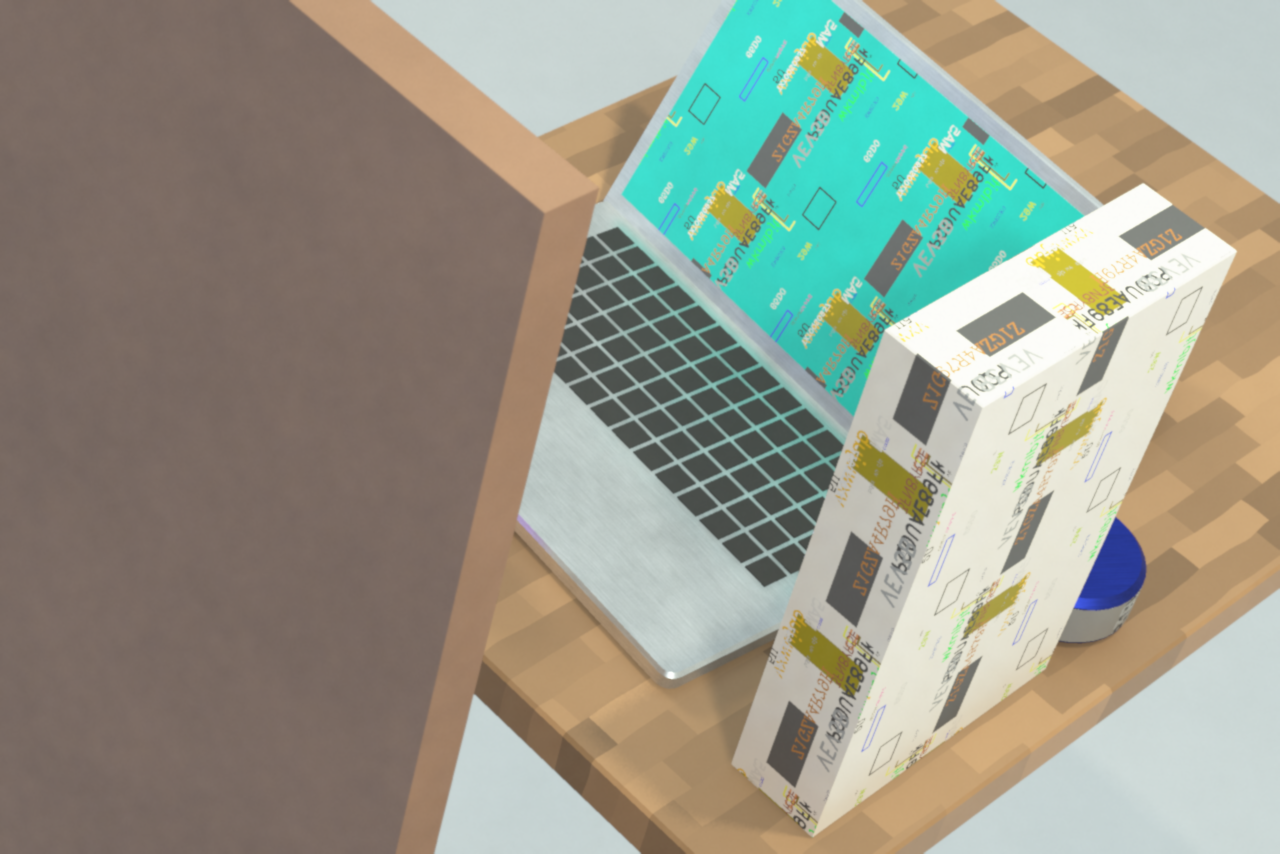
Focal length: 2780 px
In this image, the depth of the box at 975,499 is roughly 1.2 metres.
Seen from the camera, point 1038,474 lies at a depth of 1.3 metres.
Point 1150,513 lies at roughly 1.6 metres from the camera.
